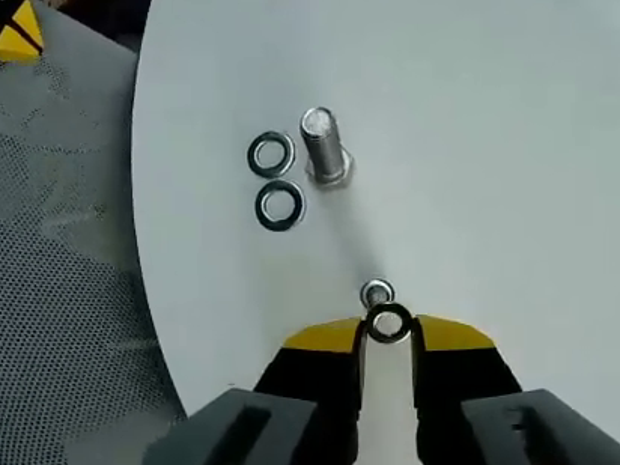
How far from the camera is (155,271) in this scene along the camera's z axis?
0.227 meters

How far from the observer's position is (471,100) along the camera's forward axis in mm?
209

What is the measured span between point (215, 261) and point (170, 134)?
0.118m

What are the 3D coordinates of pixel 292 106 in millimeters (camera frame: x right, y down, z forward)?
(-16, -96, 233)

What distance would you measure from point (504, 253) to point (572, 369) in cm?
11.1

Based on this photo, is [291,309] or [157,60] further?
[157,60]

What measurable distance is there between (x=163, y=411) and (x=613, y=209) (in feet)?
1.320

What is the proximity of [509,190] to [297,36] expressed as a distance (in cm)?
22.3

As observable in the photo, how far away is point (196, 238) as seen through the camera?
22.5cm

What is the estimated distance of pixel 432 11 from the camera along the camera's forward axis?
23.2cm

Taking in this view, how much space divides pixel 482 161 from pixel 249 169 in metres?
0.170

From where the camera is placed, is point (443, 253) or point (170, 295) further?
point (170, 295)

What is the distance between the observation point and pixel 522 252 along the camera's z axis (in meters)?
0.183

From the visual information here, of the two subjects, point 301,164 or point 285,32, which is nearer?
point 301,164

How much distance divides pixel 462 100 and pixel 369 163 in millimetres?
93

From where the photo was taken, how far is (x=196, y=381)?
0.206 m

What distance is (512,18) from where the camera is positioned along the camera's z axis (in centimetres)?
21.7

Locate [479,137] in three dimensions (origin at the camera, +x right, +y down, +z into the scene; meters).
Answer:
(0.123, -0.068, 0.203)

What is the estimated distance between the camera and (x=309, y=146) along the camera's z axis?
16.1 cm

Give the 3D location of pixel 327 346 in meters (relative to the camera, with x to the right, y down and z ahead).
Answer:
(0.004, 0.035, 0.093)

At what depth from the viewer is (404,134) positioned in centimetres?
21.3
